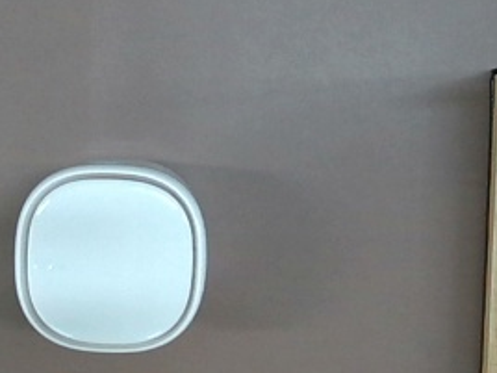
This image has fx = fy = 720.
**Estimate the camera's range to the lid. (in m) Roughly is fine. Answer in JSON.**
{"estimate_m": 0.49}

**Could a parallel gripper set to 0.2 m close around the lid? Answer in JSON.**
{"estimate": true}

